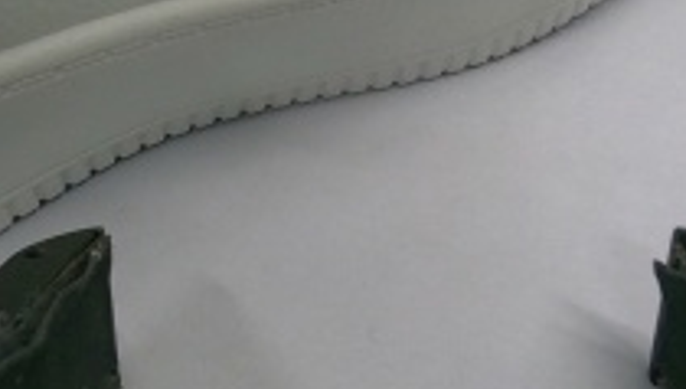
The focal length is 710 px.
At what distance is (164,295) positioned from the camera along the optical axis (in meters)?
0.110

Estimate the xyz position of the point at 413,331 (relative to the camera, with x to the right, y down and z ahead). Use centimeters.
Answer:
(1.1, 2.1, 10.7)

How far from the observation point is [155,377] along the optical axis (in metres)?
0.101

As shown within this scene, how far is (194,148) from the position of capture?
5.15 inches

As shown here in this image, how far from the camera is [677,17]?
0.159 metres

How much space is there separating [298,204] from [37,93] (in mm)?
45

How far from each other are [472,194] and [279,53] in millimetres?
41

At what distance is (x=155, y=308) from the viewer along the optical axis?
109 mm

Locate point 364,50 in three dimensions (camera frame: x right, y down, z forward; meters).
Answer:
(0.004, -0.026, 0.130)

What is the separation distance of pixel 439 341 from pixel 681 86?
0.079 metres

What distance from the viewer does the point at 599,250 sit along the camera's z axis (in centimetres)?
11.8

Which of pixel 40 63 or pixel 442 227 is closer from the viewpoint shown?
pixel 40 63

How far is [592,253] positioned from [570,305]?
0.012 m

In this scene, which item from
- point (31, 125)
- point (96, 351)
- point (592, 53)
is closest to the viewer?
point (96, 351)

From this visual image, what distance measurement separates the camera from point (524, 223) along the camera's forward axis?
121 millimetres

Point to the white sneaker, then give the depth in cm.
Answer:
(37, 17), 9.5 cm

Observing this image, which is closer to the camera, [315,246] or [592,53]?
[315,246]

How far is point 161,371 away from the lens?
102 mm
